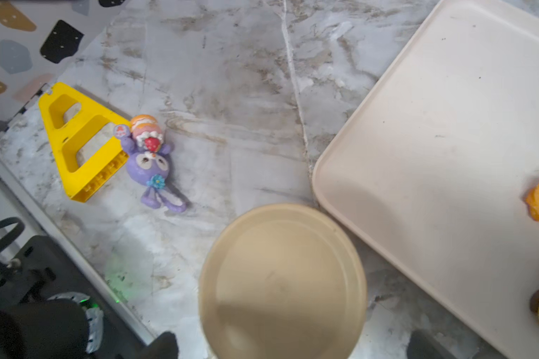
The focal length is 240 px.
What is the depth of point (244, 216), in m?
0.12
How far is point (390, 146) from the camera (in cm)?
23.0
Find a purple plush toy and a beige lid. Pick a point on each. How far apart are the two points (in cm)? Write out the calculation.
Purple plush toy: pixel (147, 163), depth ≈ 22.3 cm
Beige lid: pixel (283, 284), depth ≈ 11.0 cm
Offset across the image ≈ 15.1 cm
Depth offset = 22.3 − 11.0 = 11.3 cm
Distance = √(offset across the image² + depth offset²) = √(15.1² + 11.3²) = 18.9 cm
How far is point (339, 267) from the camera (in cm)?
10.9
